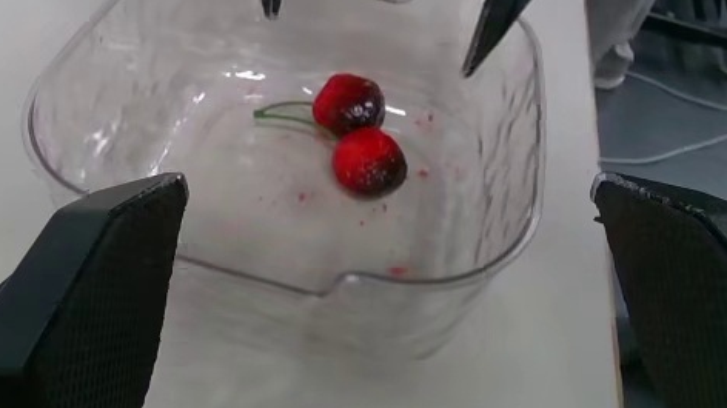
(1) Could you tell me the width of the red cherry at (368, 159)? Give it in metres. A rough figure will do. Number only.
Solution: 0.03
